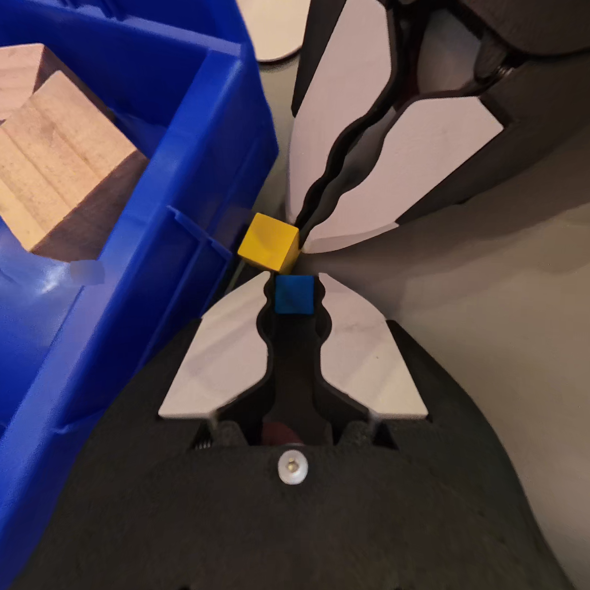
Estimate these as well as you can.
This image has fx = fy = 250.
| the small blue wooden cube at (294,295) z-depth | 125 mm |
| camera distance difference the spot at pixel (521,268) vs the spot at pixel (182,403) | 68 mm |
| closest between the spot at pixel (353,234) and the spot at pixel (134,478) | the spot at pixel (134,478) |
